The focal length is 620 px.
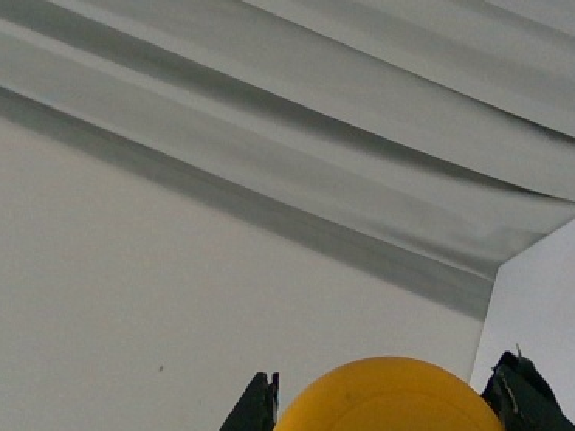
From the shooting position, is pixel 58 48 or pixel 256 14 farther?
pixel 58 48

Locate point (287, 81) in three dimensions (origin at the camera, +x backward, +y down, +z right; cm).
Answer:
(-64.7, -13.8, 0.0)

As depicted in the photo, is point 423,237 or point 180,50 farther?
point 423,237

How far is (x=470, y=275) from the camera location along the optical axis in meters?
0.93

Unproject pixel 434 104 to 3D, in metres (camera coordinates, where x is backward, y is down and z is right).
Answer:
(-0.618, -0.111, 0.148)

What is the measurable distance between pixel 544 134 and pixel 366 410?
1.982 ft

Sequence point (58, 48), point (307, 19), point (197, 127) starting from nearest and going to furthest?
point (307, 19) → point (58, 48) → point (197, 127)

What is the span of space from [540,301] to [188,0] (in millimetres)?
540

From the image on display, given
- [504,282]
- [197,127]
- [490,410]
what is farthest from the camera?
[504,282]

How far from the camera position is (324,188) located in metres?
0.85

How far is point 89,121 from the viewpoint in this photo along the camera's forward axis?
87.1cm

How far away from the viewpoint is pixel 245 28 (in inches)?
23.35

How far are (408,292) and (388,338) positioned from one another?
0.08 metres

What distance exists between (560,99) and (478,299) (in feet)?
1.41

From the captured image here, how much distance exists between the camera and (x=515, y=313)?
81.4 cm

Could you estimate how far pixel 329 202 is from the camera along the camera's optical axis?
890 millimetres

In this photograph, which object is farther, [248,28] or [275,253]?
[275,253]

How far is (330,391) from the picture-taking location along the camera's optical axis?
80 mm

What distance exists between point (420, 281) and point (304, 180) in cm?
24.1

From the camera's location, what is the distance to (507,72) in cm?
54.9

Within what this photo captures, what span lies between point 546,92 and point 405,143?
172 mm

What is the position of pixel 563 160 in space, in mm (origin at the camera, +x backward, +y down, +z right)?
(-649, -59, 294)

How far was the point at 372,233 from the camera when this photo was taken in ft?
3.05
